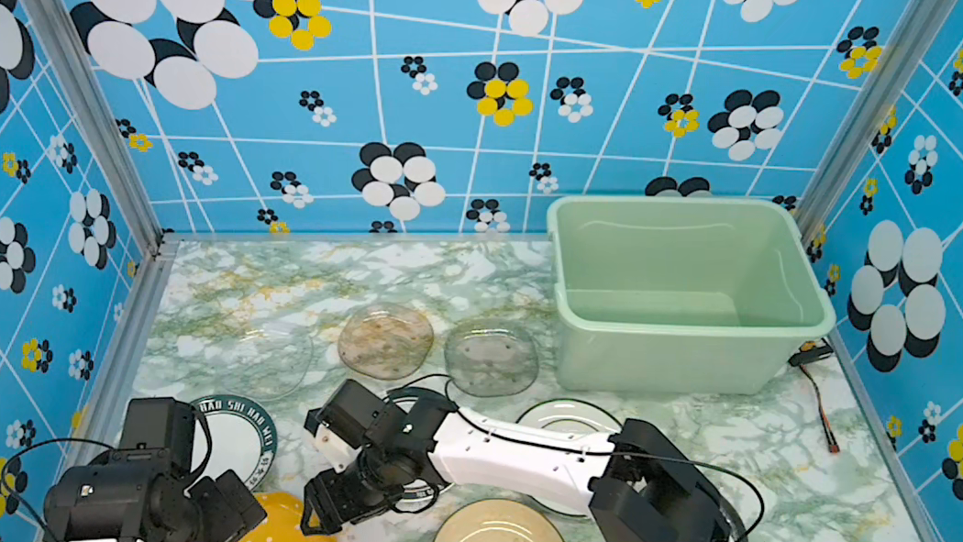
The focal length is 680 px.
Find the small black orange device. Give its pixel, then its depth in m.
(809, 352), 1.054 m
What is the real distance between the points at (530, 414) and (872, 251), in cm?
61.9
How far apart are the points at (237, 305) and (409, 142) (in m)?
0.40
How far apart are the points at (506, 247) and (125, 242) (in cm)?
68.1
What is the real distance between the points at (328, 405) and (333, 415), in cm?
1.3
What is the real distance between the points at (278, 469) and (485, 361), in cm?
34.8
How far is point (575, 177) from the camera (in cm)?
118.0
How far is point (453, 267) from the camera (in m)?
1.19
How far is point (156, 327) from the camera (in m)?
1.10
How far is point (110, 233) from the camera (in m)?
1.14
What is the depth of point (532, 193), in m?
1.21
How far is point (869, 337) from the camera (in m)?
1.07
